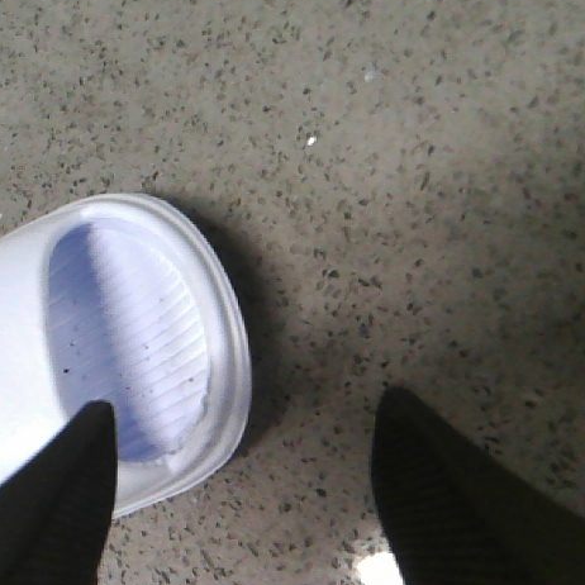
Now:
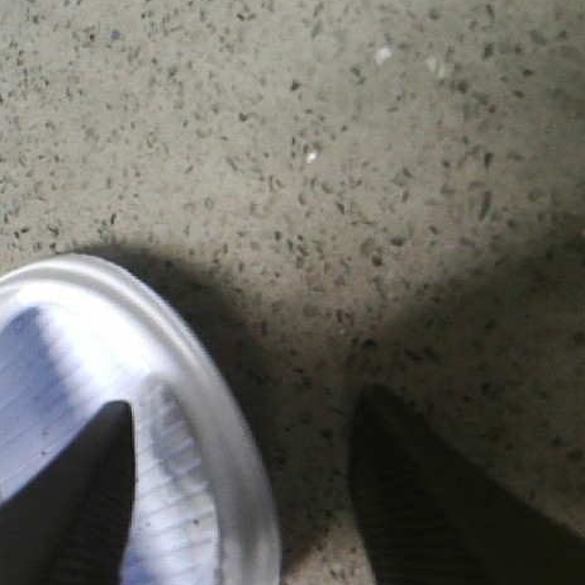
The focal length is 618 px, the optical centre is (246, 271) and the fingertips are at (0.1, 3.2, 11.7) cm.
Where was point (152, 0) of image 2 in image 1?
[212, 22]
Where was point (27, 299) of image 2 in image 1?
[90, 214]
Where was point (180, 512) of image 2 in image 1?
[179, 376]
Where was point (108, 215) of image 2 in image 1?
[152, 173]
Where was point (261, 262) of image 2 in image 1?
[263, 213]
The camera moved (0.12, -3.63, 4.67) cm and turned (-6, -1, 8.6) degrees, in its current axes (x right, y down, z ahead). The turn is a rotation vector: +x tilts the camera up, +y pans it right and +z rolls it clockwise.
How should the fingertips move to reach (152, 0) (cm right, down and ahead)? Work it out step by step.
Same point in image 1: (212, 22)
Lens distortion: small
Without the rotation = (212, 22) rotated by (6, 1, -8.6) degrees = (178, -49)
Disparity in y = -49 - 0 = -49 px
Pixels from centre = -49 - 271 = -320 px
Depth = (focal length * move down - pixels from centre * move ahead) / disparity = (618 * (-3.63) - (-320) * 4.67) / (-49) = (-2243.34 - (-1494.4)) / (-49) = -748.94 / (-49) = 15.3 cm
Right of the camera = (x - centre x) * depth / focal length = (152 - 246) * 15.3 / 618 = -2.3 cm
Down from the camera = (y - centre y) * depth / focal length = (0 - 271) * 15.3 / 618 = -6.7 cm
Offset = (right, down, depth) - fingertips = (-2.3, -6.7, 15.3) - (0.1, 3.2, 11.7) = (-2.4, -9.9, 3.6) cm
Between the fingers? no
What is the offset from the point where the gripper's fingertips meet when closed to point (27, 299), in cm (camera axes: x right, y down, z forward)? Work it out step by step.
Same point in image 1: (90, 214)
Lens distortion: small
Without the rotation = (90, 214) rotated by (6, 1, -8.6) degrees = (88, 172)
Disparity in y = 172 - 299 = -127 px
Pixels from centre = 172 - 271 = -99 px
Depth = (focal length * move down - pixels from centre * move ahead) / disparity = (618 * (-3.63) - (-99) * 4.67) / (-127) = (-2243.34 - (-462.33)) / (-127) = -1781.01 / (-127) = 14.0 cm
Right of the camera = (x - centre x) * depth / focal length = (27 - 246) * 14.0 / 618 = -5.0 cm
Down from the camera = (y - centre y) * depth / focal length = (299 - 271) * 14.0 / 618 = 0.6 cm
Offset = (right, down, depth) - fingertips = (-5.0, 0.6, 14.0) - (0.1, 3.2, 11.7) = (-5.1, -2.6, 2.3) cm
Between the fingers? no
